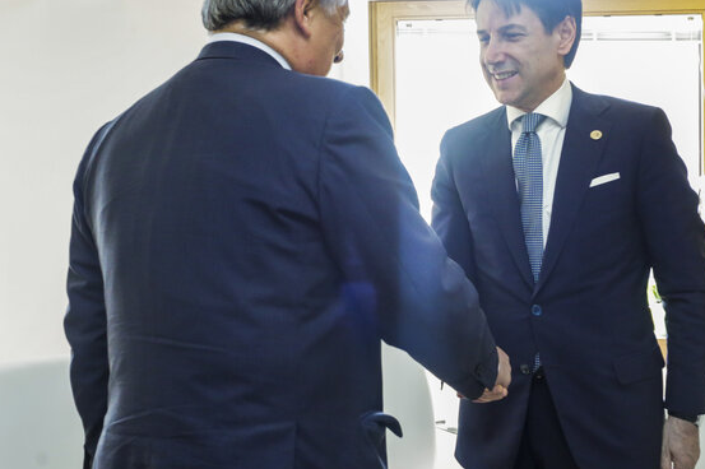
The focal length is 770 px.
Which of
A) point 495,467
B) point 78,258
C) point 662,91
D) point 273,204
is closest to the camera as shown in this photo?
point 273,204

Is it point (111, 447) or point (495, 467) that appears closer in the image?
point (111, 447)

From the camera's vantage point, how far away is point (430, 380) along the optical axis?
306 centimetres

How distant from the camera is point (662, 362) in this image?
1357 mm

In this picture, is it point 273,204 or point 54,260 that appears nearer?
point 273,204

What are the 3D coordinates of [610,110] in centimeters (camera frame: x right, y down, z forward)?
(47, -23, 137)

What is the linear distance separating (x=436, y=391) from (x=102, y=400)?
6.93 ft

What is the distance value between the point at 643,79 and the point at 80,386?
8.82ft

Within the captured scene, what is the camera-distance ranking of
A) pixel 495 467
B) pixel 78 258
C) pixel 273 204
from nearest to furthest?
pixel 273 204, pixel 78 258, pixel 495 467

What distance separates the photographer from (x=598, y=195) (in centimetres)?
131

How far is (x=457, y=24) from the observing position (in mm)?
3201

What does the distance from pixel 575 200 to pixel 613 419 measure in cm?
38

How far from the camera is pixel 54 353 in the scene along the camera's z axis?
324cm

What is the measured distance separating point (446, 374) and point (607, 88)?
2.40 metres

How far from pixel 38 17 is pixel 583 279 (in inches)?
106

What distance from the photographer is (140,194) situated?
0.93 metres

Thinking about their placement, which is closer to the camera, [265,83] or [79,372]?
[265,83]

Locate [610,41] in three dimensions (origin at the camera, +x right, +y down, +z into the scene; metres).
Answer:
(1.06, -0.80, 3.12)

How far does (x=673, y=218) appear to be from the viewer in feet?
4.20

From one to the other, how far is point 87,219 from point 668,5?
2.76 metres

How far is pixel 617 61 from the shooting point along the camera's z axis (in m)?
3.12

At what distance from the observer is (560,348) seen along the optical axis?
4.31ft

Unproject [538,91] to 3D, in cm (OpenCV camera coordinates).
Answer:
(35, -27, 144)
